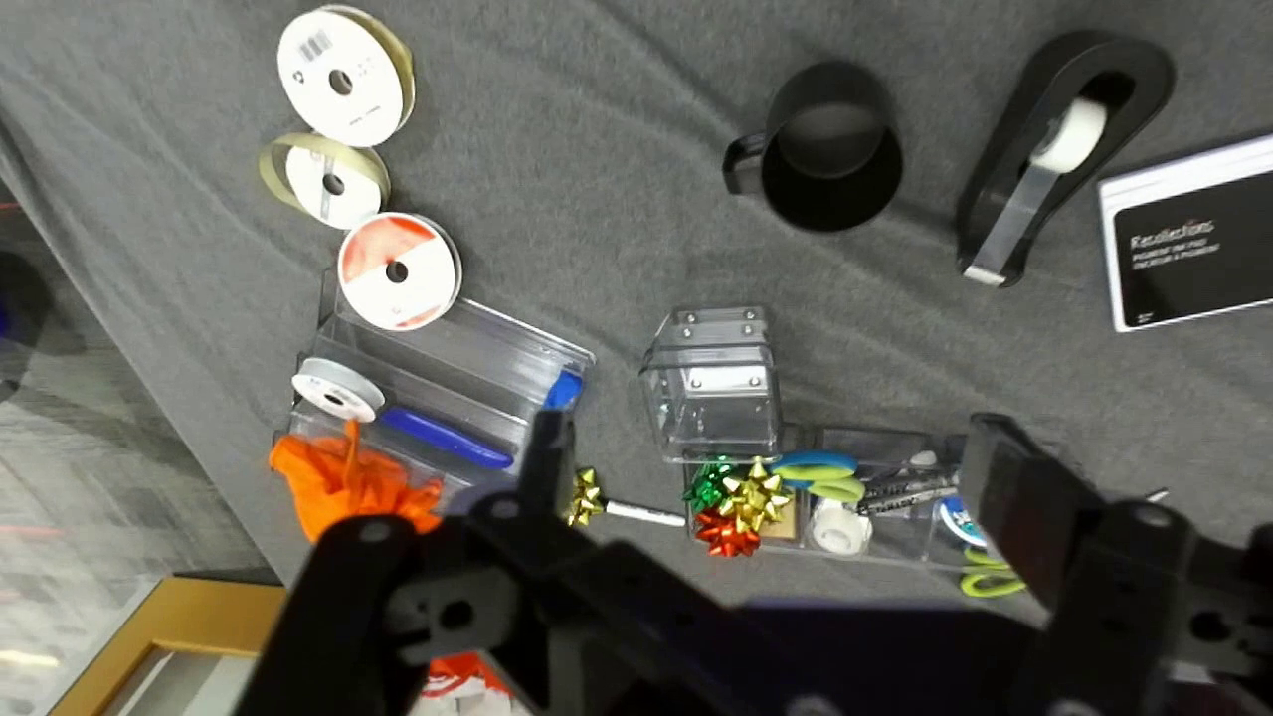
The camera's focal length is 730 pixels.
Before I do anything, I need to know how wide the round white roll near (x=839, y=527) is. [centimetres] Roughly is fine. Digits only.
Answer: 6
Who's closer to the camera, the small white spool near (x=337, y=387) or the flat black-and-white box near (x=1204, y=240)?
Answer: flat black-and-white box
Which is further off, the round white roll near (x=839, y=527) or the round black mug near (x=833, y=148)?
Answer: round white roll
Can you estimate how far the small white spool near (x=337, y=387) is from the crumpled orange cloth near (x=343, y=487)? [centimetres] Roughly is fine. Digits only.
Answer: 10
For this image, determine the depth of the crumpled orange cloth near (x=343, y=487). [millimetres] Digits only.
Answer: 695
